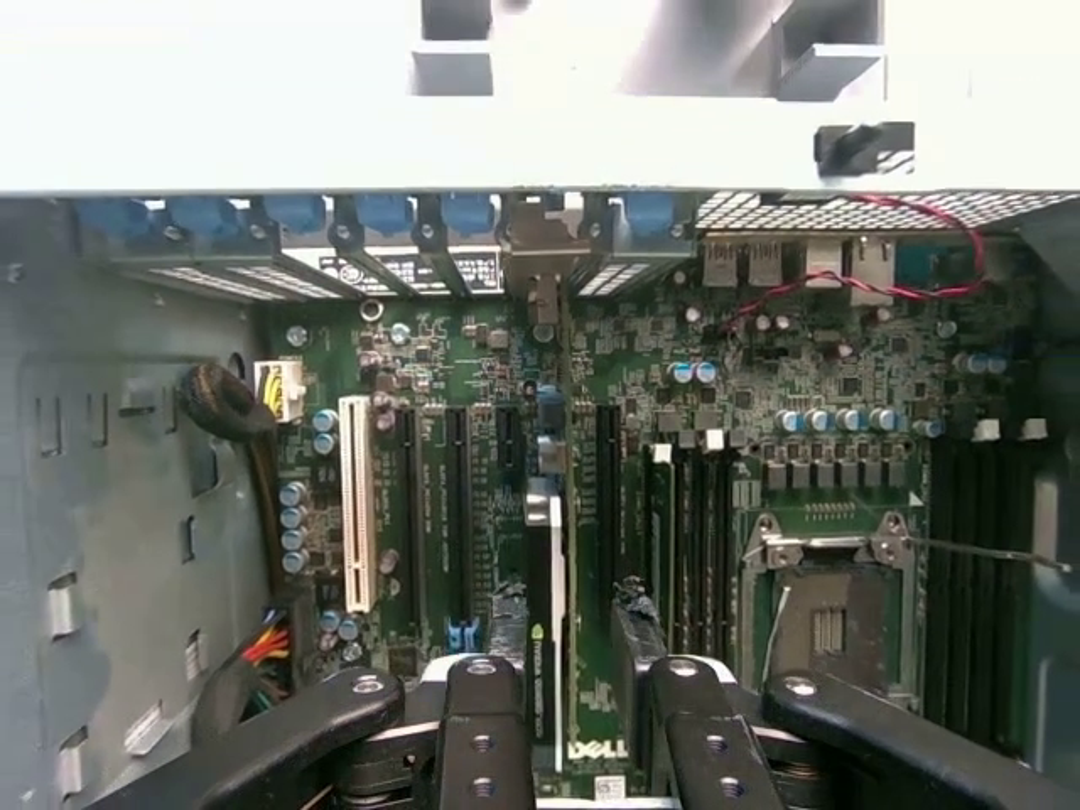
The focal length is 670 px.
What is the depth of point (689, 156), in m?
0.122
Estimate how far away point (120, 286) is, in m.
0.177
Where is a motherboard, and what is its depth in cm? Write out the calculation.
Position in the image: (702, 446)
Edge pixels: (289, 574), (952, 475)
Size in the image = sqrt((952 - 289)^2 + (574 - 475)^2) = 670 px
True size ≈ 28.2 cm
Distance = focal length * true size / size in the image = 670 * 28.2 / 670 = 28.2 cm
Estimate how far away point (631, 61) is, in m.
0.283
